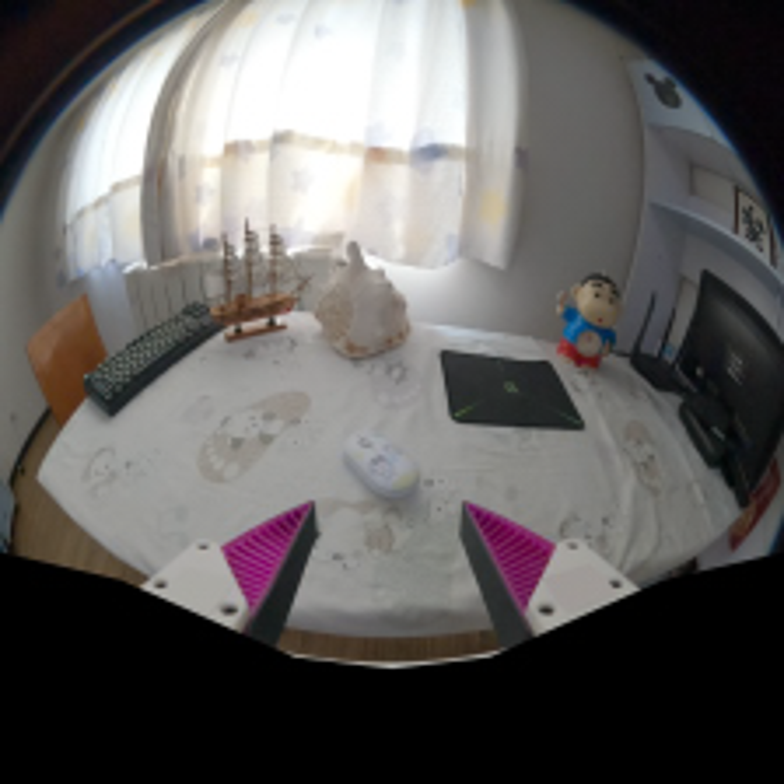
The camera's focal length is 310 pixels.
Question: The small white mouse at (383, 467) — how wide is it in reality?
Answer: about 4.9 centimeters

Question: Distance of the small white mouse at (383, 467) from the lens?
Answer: about 33.1 centimeters

